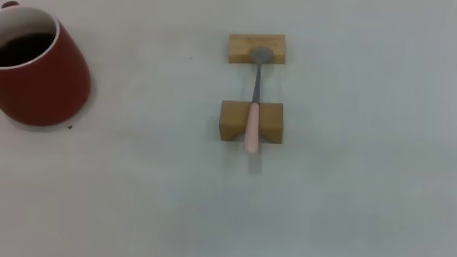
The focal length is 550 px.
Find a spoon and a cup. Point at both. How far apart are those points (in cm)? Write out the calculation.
Spoon: at (253, 111), depth ≈ 53.3 cm
Cup: at (41, 82), depth ≈ 51.2 cm
Difference across the image ≈ 19.6 cm
Depth difference = 53.3 - 51.2 = 2.1 cm
Total distance = sqrt(difference across the image^2 + depth difference^2) = sqrt(19.6^2 + 2.1^2) = 19.7 cm
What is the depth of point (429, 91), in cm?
60.0
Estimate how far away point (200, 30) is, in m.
0.638
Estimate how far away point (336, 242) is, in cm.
50.5
